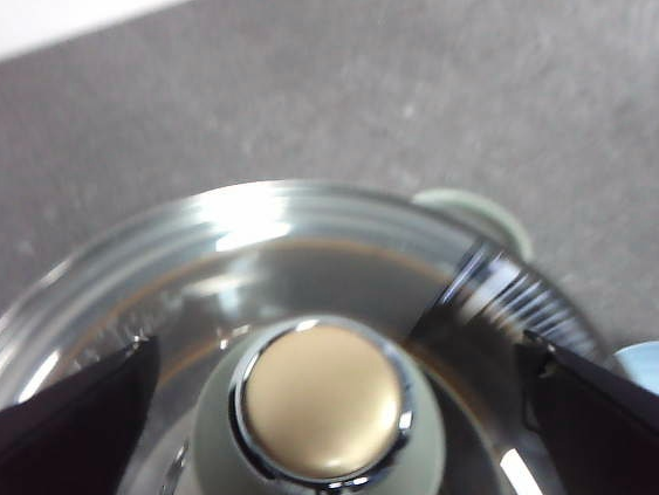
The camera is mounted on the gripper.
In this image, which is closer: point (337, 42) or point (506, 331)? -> Point (506, 331)
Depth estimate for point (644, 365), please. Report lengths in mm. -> 342 mm
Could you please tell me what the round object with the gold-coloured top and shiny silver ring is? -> It looks like the knob of a pot lid.
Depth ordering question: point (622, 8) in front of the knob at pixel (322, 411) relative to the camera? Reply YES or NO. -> NO
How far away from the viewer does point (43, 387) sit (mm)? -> 187 mm
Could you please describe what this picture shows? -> A close view from above shows a shiny metal lid with a gold-topped, pale green knob, on a grey surface between two dark gripper fingers.
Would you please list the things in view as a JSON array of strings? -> ["shiny metal lid", "pale green knob with a gold-coloured top", "pale green rounded part at the lid's edge", "light blue object", "dark gripper fingers", "grey surface"]
